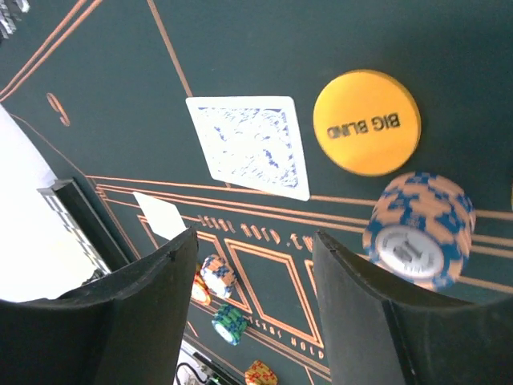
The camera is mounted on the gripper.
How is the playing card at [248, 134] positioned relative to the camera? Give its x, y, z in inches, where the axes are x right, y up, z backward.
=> -0.2, 1.5, -7.6
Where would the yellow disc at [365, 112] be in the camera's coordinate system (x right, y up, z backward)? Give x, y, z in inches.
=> 1.8, 1.4, -5.2
